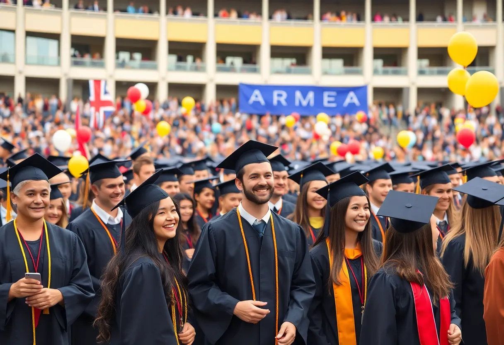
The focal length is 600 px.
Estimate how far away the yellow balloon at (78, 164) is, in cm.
803.9
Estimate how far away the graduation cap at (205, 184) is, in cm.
752.0
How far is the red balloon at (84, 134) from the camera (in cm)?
1101.6
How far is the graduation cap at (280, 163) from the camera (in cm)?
765.2
